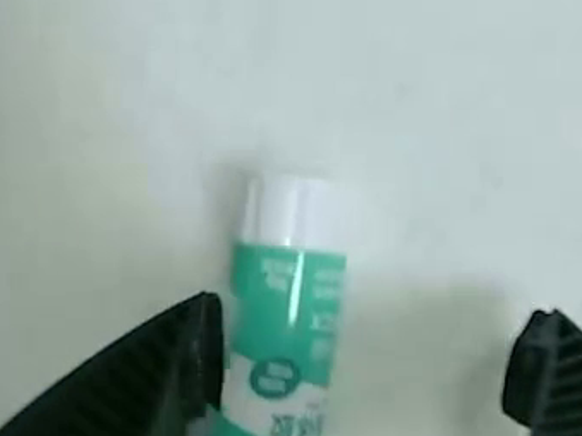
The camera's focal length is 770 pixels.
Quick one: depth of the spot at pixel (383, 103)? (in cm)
Roughly 16.3 cm.
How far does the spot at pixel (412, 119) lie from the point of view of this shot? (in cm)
Roughly 16.1 cm.
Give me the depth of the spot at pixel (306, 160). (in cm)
Roughly 16.6 cm.
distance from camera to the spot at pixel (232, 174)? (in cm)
Roughly 16.9 cm.
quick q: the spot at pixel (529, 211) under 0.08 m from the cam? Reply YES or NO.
NO.
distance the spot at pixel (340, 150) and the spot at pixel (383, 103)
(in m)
Roughly 0.013 m.
